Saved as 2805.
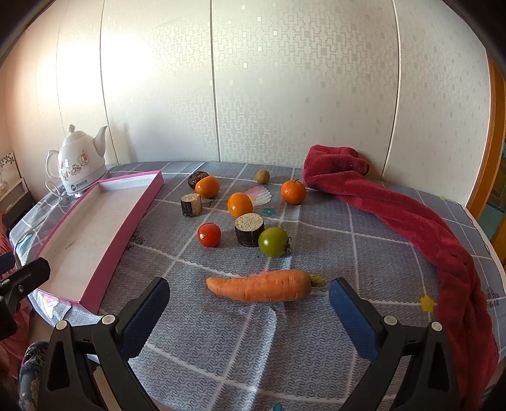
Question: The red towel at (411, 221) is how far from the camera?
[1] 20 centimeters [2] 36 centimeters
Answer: [1]

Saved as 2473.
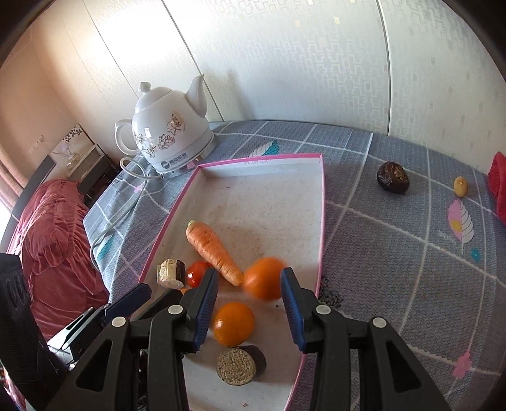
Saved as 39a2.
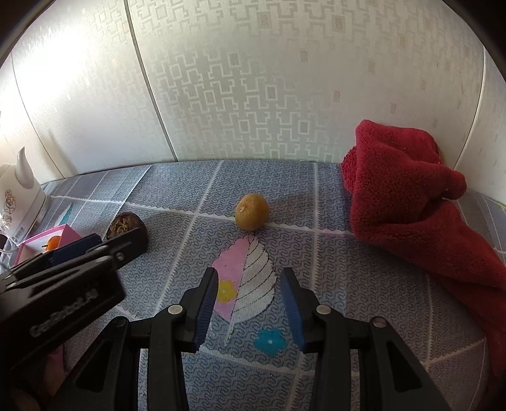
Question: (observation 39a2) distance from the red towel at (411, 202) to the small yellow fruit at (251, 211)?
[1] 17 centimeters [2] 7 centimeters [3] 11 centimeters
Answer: [3]

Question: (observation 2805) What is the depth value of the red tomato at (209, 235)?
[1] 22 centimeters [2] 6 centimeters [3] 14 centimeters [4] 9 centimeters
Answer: [1]

